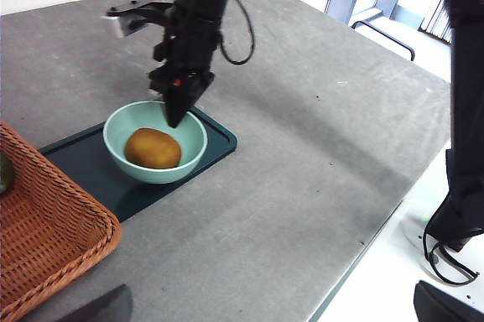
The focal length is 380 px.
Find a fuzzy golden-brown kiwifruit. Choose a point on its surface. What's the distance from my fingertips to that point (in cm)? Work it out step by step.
Where the fingertips would meet: at (277, 293), depth ~ 12.3 cm
Fuzzy golden-brown kiwifruit: at (153, 148), depth ~ 50.9 cm
Forward = object depth - fingertip depth = 50.9 - 12.3 = 38.6 cm
Right of the fingertips ~ -16.3 cm
Down from the fingertips ~ -10.0 cm
Distance = sqrt(forward**2 + right**2 + down**2) = sqrt(38.6**2 + (-16.3)**2 + (-10.0)**2) = 43.1 cm
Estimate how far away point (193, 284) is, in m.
0.449
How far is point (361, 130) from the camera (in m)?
0.739
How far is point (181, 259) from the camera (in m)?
0.466
